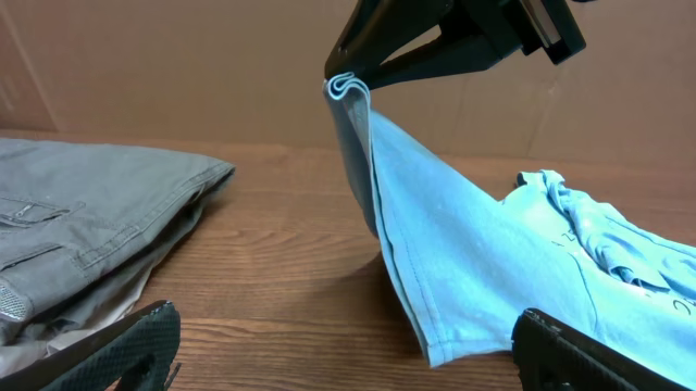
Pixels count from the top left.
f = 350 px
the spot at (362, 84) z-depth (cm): 16
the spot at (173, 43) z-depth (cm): 52
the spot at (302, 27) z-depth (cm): 51
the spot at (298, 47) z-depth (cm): 52
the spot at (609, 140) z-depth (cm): 63
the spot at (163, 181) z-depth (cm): 33
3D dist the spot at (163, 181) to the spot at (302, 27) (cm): 31
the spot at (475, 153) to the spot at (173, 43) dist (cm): 52
